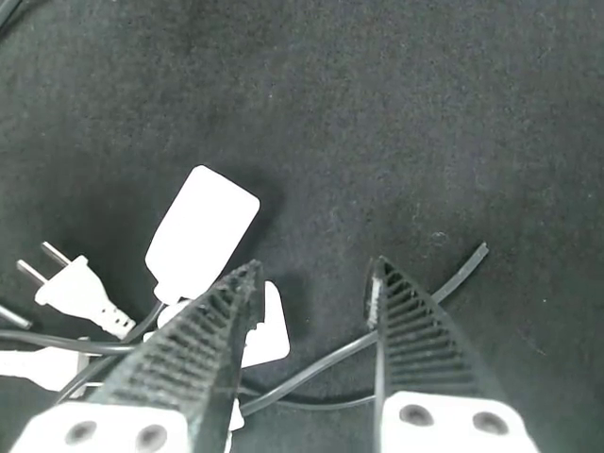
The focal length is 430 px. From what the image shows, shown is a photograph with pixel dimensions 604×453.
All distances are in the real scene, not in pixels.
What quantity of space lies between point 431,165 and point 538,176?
0.154 feet

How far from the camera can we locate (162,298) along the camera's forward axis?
0.176 meters

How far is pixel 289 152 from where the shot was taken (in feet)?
0.636

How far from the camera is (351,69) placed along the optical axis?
195 mm

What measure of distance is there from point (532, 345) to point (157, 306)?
16.3 cm

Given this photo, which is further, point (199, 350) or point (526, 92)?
point (526, 92)

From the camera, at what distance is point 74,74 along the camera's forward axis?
19.7 centimetres

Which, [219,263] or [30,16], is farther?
[30,16]

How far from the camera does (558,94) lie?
0.193 m

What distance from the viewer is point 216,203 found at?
0.174 meters

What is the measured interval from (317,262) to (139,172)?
9.0cm

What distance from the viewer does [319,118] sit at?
194 mm

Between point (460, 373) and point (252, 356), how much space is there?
10.7 cm

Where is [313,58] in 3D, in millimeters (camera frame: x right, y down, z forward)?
(8, -74, 196)

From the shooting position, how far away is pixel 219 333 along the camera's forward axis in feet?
0.330

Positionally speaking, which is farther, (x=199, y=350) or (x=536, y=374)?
(x=536, y=374)

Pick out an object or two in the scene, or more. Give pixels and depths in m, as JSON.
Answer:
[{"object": "plug", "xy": [81, 288], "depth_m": 0.179}]

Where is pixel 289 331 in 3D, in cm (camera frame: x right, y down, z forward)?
(-0.3, 4.9, 18.9)
